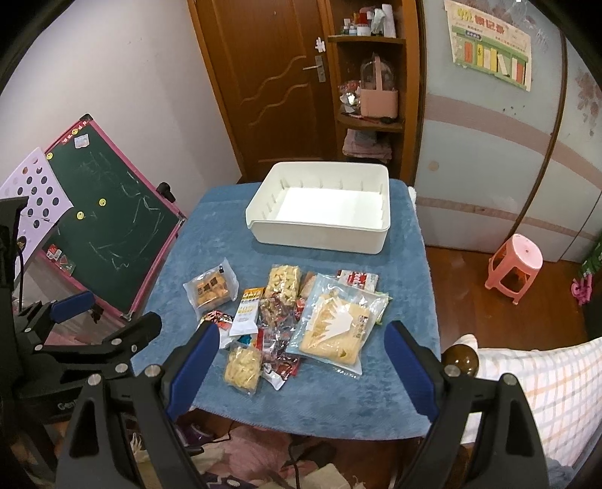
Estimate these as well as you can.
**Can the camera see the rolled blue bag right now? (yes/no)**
no

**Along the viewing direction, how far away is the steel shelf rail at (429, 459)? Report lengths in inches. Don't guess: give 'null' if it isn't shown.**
null

